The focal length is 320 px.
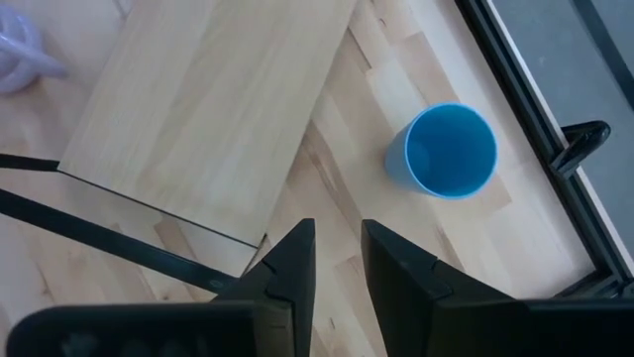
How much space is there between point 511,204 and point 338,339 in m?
0.246

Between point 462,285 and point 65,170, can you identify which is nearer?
point 462,285

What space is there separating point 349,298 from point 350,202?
0.103 m

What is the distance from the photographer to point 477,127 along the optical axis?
0.273m

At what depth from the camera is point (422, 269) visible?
7.2cm

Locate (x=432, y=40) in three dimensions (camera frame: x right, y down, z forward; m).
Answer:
(0.134, -0.159, 0.370)

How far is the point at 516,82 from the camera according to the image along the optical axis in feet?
1.164

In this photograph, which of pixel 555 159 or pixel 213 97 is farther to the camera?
pixel 555 159

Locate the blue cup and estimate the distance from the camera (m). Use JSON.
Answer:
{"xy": [446, 152], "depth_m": 0.331}

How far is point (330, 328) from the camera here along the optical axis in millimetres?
343

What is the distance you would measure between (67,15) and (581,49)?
67.33 inches

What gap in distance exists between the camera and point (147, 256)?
0.163 m

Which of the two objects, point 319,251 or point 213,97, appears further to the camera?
point 319,251

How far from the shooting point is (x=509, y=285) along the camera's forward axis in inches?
14.18

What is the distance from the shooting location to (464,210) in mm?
362

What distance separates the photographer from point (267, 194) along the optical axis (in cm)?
30.2

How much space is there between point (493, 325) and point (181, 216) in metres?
0.291

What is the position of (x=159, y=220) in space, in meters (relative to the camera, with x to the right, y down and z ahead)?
(-0.164, 0.045, 0.337)
